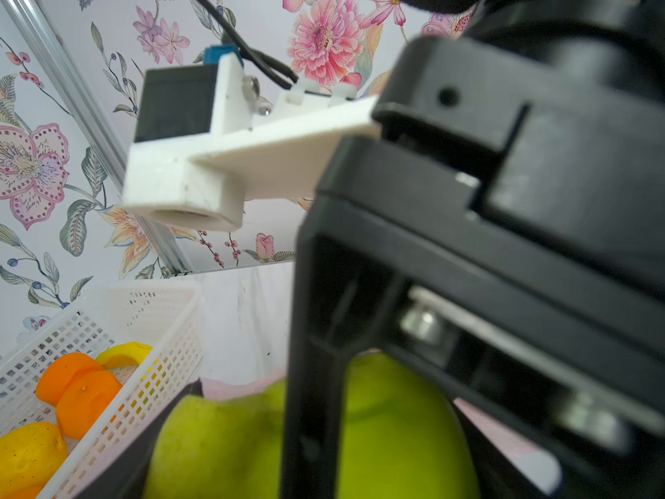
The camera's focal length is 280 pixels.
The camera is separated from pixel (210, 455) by 6.3 centimetres.
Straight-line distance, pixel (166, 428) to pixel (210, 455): 1.3 centimetres.
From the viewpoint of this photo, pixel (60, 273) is 46.7 centimetres away.
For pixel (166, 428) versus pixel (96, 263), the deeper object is pixel (96, 263).
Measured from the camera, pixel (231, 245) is 67.2 centimetres away.
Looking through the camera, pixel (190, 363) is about 39.4 centimetres away.
